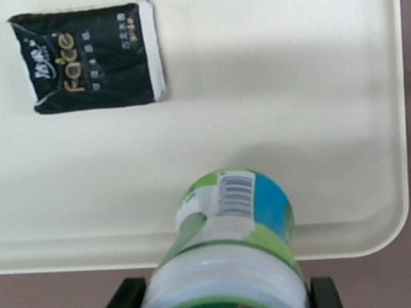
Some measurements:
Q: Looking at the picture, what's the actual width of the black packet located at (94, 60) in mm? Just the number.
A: 72
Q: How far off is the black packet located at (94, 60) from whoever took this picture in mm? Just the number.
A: 249
